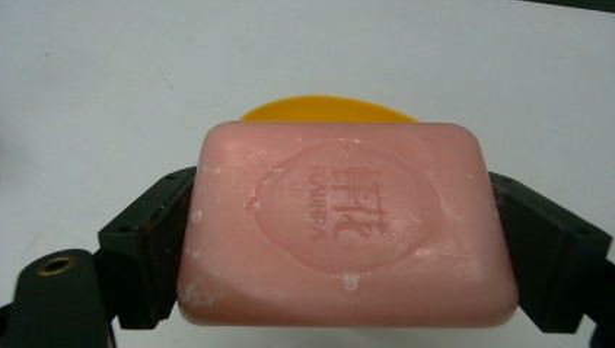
- measured distance the orange bowl seen at (327, 109) to pixel (264, 60): 0.13 metres
- the orange bowl seen at (327, 109) depth value: 0.17 metres
- the soap bar seen at (349, 223) distance to camera: 0.07 metres
